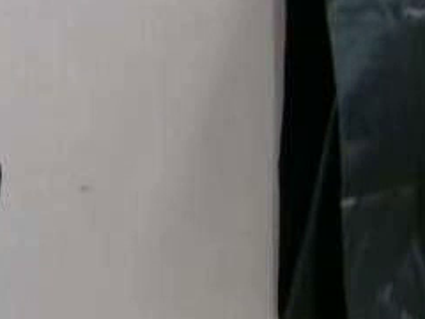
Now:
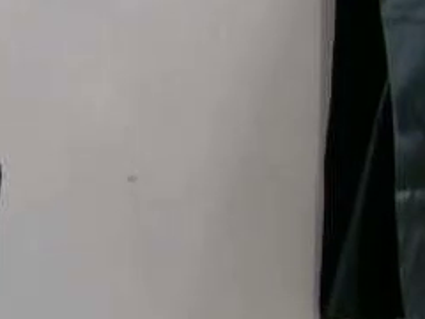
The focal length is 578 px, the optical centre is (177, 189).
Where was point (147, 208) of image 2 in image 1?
[103, 218]
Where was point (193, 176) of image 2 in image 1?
[150, 184]
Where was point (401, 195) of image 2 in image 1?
[346, 203]
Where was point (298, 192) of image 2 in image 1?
[255, 198]
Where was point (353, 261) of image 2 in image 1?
[309, 267]
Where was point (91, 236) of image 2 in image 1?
[46, 248]
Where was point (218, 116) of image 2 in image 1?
[173, 122]
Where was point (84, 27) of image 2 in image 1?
[34, 35]
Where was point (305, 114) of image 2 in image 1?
[261, 118]
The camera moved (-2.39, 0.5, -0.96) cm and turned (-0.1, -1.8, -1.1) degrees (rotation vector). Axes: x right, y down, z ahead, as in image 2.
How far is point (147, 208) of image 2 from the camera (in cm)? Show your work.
Same point in image 1: (103, 218)
Lens distortion: small, but non-square pixels can throw off triangulation
Depth ≈ 55.4 cm
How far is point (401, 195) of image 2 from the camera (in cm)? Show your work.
Same point in image 1: (346, 203)
Lens distortion: small
Without the rotation = (346, 203) rotated by (0.1, 1.8, 1.1) degrees = (366, 206)
Parallax in x = 366 − 401 = -35 px
Pixels from centre = 366 − 177 = 189 px
Depth = (focal length × move right − pixels from centre × move ahead) / parallax = (578 × (-2.39) − 189 × (-0.96)) / (-35) = (-1381.42 − (-181.44)) / (-35) = -1199.98 / (-35) = 34.3 cm
